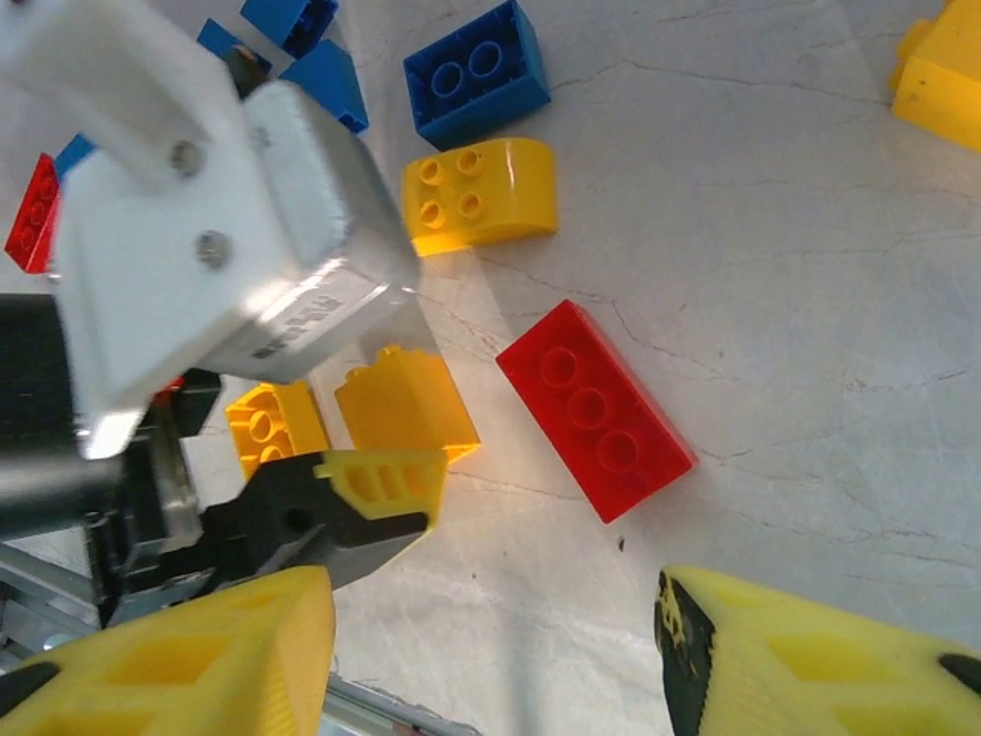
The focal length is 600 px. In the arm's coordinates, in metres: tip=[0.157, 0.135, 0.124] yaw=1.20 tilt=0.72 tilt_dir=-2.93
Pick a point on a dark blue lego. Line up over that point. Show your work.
Dark blue lego: pixel (479, 80)
Going straight down, the gripper lands at: (646, 515)
Gap right in the picture ≈ -0.048 m
Gap up in the picture ≈ 0.153 m
Picture right, in the arm's axes = (cos(yaw), sin(yaw)) = (cos(1.20), sin(1.20)) = (0.362, 0.932)
Picture up, in the arm's axes = (-sin(yaw), cos(yaw)) = (-0.932, 0.362)
Move = gap right * picture right + gap up * picture up = -0.048 * (0.362, 0.932) + 0.153 * (-0.932, 0.362) = (-0.160, 0.011) m
New position = tip + move = (0.157, 0.135) + (-0.160, 0.011) = (-0.003, 0.146) m
Length of the move = sqrt((-0.160)^2 + 0.011^2) = 0.160 m
Lined up before the move (within 0.02 m)? 0.160 >= 0.02, so no
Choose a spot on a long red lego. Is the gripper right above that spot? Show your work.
Long red lego: pixel (610, 433)
Going straight down, the gripper lands at: (646, 515)
Gap right in the picture ≈ -0.006 m
Gap up in the picture ≈ 0.027 m
Picture right, in the arm's axes = (cos(yaw), sin(yaw)) = (cos(1.20), sin(1.20)) = (0.362, 0.932)
Picture up, in the arm's axes = (-sin(yaw), cos(yaw)) = (-0.932, 0.362)
Move = gap right * picture right + gap up * picture up = -0.006 * (0.362, 0.932) + 0.027 * (-0.932, 0.362) = (-0.027, 0.004) m
New position = tip + move = (0.157, 0.135) + (-0.027, 0.004) = (0.130, 0.139) m
Length of the move = sqrt((-0.027)^2 + 0.004^2) = 0.027 m
Lined up (within 0.02 m)? 0.027 >= 0.02, so no
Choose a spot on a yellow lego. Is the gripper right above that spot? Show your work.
Yellow lego: pixel (482, 192)
Going straight down, the gripper lands at: (646, 515)
Gap right in the picture ≈ -0.049 m
Gap up in the picture ≈ 0.112 m
Picture right, in the arm's axes = (cos(yaw), sin(yaw)) = (cos(1.20), sin(1.20)) = (0.362, 0.932)
Picture up, in the arm's axes = (-sin(yaw), cos(yaw)) = (-0.932, 0.362)
Move = gap right * picture right + gap up * picture up = -0.049 * (0.362, 0.932) + 0.112 * (-0.932, 0.362) = (-0.122, -0.005) m
New position = tip + move = (0.157, 0.135) + (-0.122, -0.005) = (0.035, 0.130) m
Length of the move = sqrt((-0.122)^2 + (-0.005)^2) = 0.122 m
Lined up (within 0.02 m)? 0.122 >= 0.02, so no
